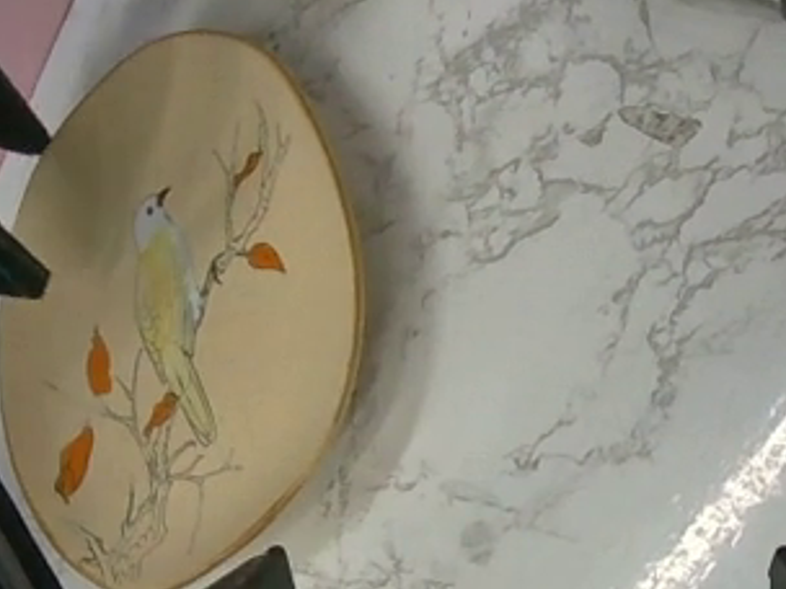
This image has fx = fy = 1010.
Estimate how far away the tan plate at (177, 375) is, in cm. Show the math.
Physical size ≈ 19.8 cm
Edges: (179, 37), (179, 587)
Apparent size = 587 − 37 = 550 px
Distance = focal length × physical size / apparent size = 1010 × 19.8 / 550 = 36.4 cm
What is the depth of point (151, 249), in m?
0.39
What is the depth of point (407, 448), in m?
0.33
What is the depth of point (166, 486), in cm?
37.8
